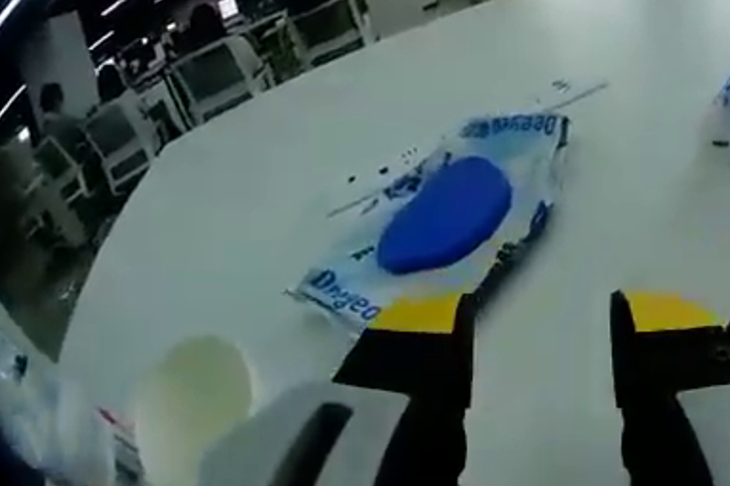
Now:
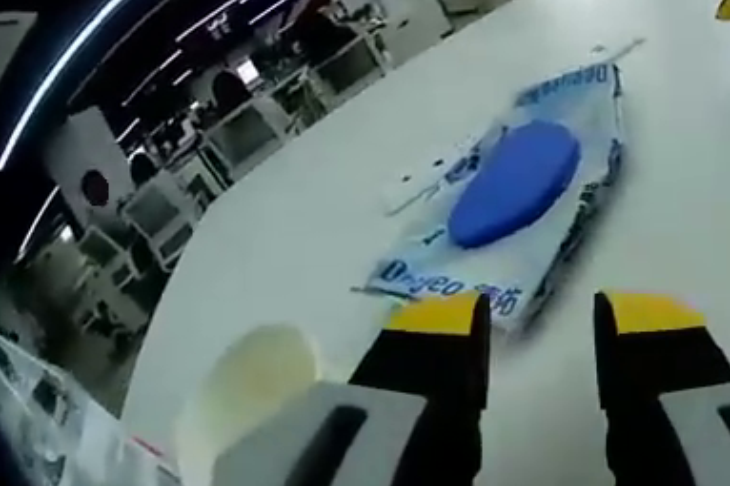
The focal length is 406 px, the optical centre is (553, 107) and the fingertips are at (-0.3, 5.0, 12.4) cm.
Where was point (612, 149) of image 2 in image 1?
[538, 211]
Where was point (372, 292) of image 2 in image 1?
[302, 298]
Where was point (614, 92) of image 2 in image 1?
[559, 144]
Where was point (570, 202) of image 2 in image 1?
[489, 255]
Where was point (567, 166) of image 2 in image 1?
[496, 212]
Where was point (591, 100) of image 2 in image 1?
[534, 150]
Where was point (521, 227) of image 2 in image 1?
[442, 265]
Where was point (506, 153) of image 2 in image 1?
[444, 183]
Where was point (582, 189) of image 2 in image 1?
[500, 246]
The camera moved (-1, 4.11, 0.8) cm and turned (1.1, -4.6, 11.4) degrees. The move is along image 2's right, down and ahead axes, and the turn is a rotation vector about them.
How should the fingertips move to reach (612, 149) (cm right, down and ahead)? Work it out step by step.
In image 1: (538, 211)
Lens distortion: small
Corrected for the turn = (538, 211) rotated by (-1.1, 4.6, -11.4) degrees = (592, 217)
Disparity in y = 217 - 149 = 68 px
Pixels from centre = 217 - 107 = 110 px
Depth = (focal length · move down - pixels from centre · move ahead) / disparity = (406 · 4.11 - 110 · 0.8) / 68 = (1668.66 - 88) / 68 = 1580.66 / 68 = 23.2 cm
Right of the camera = (x - centre x) · depth / focal length = (612 - 553) · 23.2 / 406 = 3.4 cm
Down from the camera = (y - centre y) · depth / focal length = (149 - 107) · 23.2 / 406 = 2.4 cm
From the fingertips = (right, down, depth) - fingertips = (3.4, 2.4, 23.2) - (-0.3, 5.0, 12.4) = (3.7, -2.6, 10.8) cm
Would closing now pinch that exact spot? no
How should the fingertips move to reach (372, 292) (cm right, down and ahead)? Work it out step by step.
In image 1: (302, 298)
Lens distortion: too large to triangulate
Estimated depth ≈ 18.6 cm
Right of the camera ≈ -9.7 cm
Down from the camera ≈ 9.9 cm
From the fingertips = (right, down, depth) - fingertips = (-9.7, 9.9, 18.6) - (-0.3, 5.0, 12.4) = (-9.4, 4.9, 6.2) cm
Would closing now pinch that exact spot? no
